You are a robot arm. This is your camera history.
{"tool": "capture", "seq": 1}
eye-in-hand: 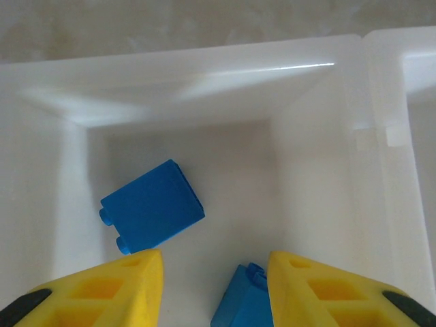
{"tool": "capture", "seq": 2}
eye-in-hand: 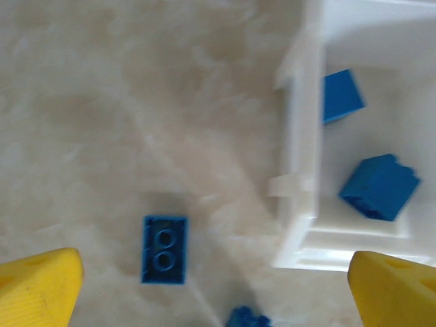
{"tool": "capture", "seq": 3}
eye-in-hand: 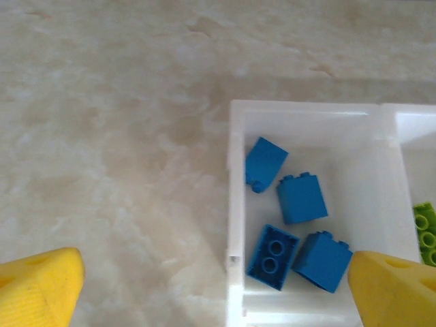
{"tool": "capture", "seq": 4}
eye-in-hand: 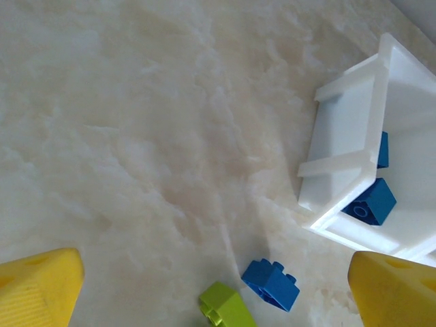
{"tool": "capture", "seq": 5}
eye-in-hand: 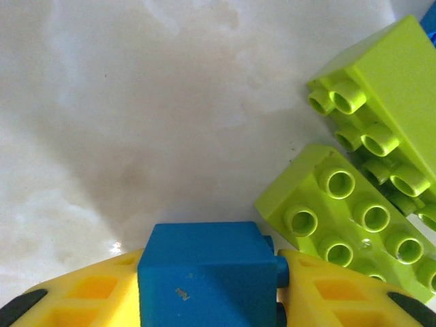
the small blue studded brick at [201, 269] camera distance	0.073 m
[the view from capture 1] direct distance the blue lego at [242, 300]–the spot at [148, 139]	0.101 m
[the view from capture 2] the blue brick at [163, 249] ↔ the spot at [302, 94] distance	0.143 m
